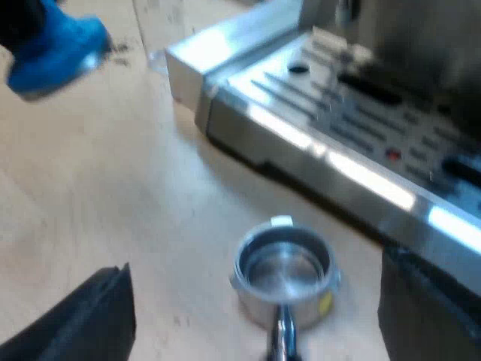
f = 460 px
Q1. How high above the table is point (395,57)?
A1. 6.1 cm

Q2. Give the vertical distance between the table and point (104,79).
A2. 0.0 cm

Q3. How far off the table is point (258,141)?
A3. 3.6 cm

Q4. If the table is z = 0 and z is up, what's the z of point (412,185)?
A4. 5.5 cm

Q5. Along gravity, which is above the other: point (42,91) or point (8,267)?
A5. point (42,91)

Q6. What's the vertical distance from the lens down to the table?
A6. 26.5 cm

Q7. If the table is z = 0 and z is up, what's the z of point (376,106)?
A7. 5.4 cm

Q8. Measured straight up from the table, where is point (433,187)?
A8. 5.5 cm

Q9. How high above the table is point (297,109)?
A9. 5.5 cm

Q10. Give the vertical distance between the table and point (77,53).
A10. 16.2 cm

